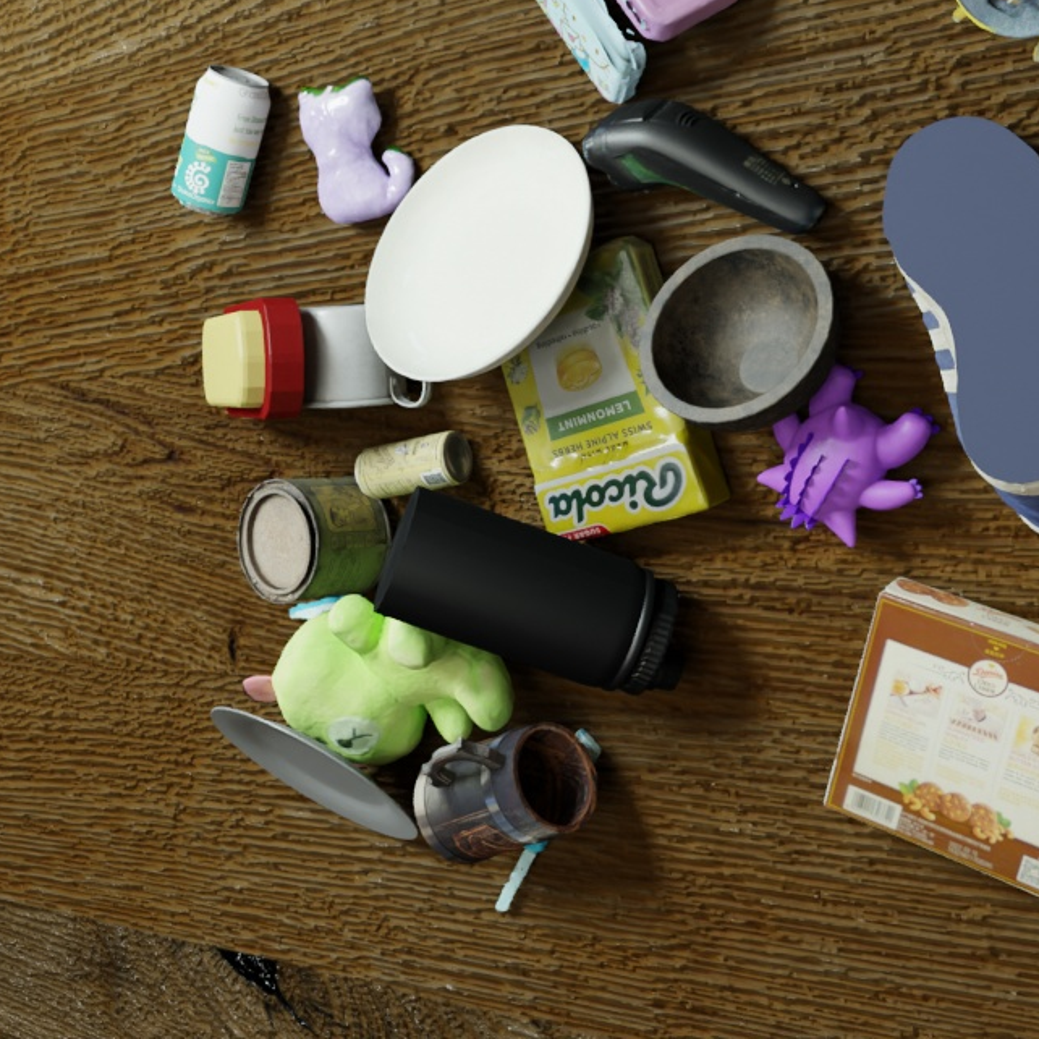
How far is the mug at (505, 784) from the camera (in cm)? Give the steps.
Edges: (414, 818), (594, 765)
True size ≈ 12.8 cm
Apparent size = √((594 − 414)² + (818 − 765)²) = 188 px
Focal length ≈ 1490 px
Depth = focal length × true size / apparent size = 1490 × 12.8 / 188 = 101.4 cm
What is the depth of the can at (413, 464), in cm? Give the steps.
Edges: (355, 480), (473, 454)
True size ≈ 8.7 cm
Apparent size = √((473 − 355)² + (480 − 454)²) = 121 px
Depth = focal length × true size / apparent size = 1490 × 8.7 / 121 = 107.1 cm
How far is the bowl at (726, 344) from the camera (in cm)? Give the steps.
Edges: (738, 236), (738, 430)
True size ≈ 11.5 cm
Apparent size = 430 − 236 = 194 px
Depth = focal length × true size / apparent size = 1490 × 11.5 / 194 = 88.3 cm
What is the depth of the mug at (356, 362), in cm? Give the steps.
Edges: (305, 385), (431, 385)
True size ≈ 8.8 cm
Apparent size = 431 − 305 = 126 px
Depth = focal length × true size / apparent size = 1490 × 8.8 / 126 = 104.1 cm
